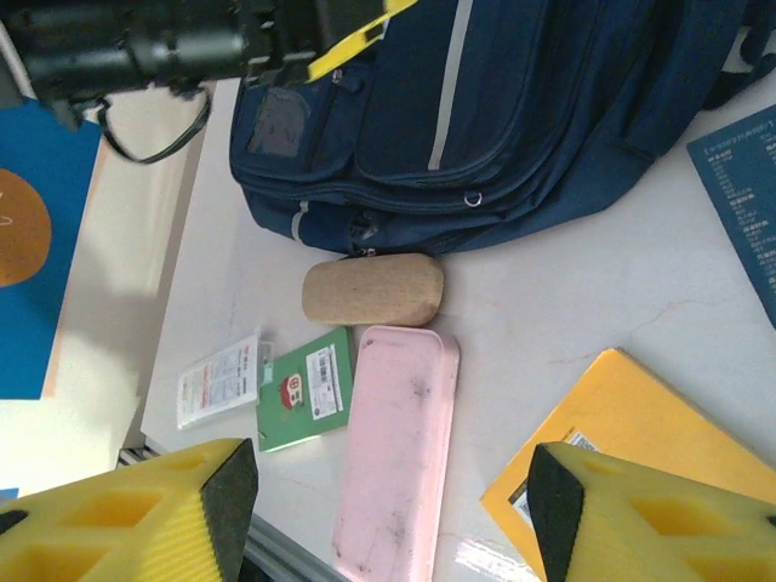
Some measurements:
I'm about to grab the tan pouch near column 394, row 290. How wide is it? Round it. 6 centimeters
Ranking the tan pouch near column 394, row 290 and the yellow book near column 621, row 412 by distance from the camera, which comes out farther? the tan pouch
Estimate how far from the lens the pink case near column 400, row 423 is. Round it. 37 centimeters
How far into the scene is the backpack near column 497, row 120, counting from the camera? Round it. 31 centimeters
